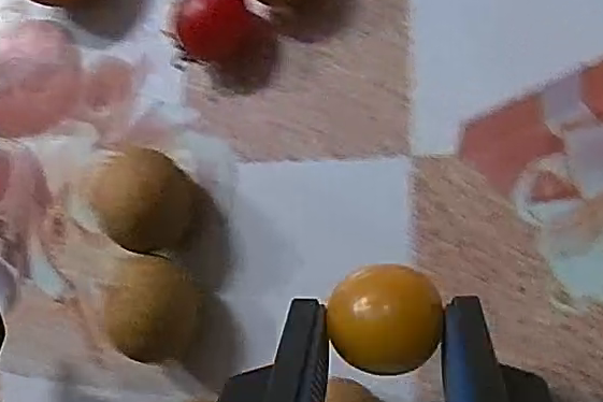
the yellow cherry tomato at 387,311 breadth	0.021 m
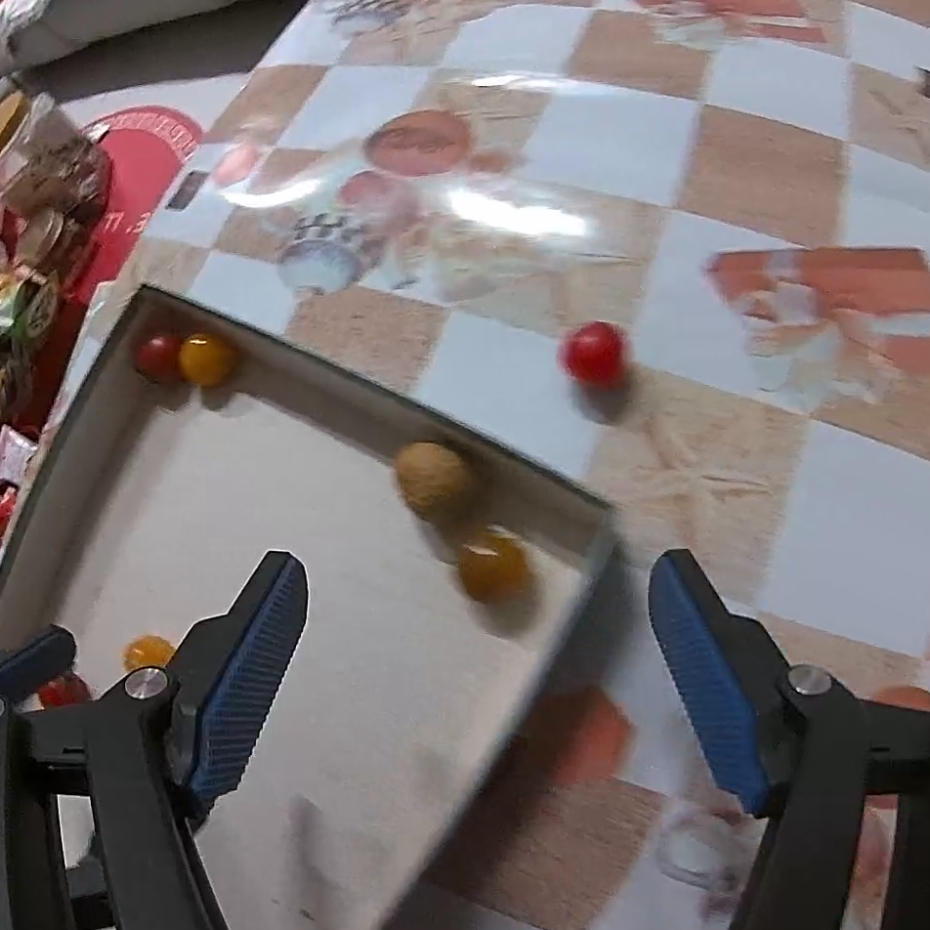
the red tomato at 590,352 breadth	0.020 m
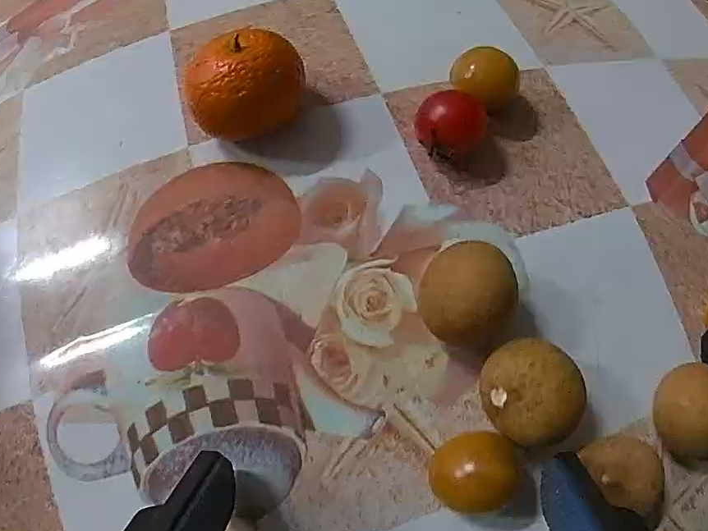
the brown round fruit at 530,384 breadth	0.024 m
